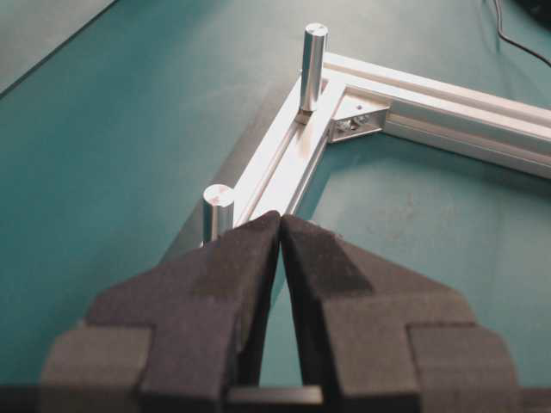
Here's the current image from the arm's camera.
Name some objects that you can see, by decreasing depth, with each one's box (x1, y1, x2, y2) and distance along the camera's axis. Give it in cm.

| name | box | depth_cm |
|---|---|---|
| metal corner bracket | [233, 52, 551, 227] | 37.0 |
| silver metal cylinder | [300, 23, 328, 112] | 30.6 |
| silver metal cylinder | [203, 184, 235, 243] | 20.5 |

